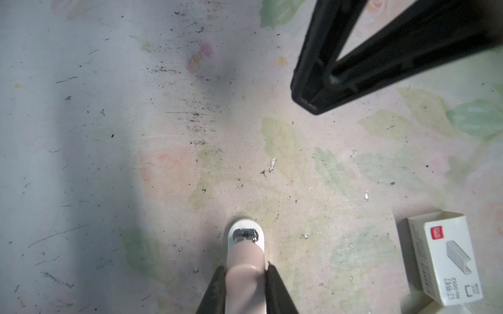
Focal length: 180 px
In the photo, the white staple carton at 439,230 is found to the right of the gripper.
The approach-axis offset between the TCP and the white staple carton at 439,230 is 3.1 cm.
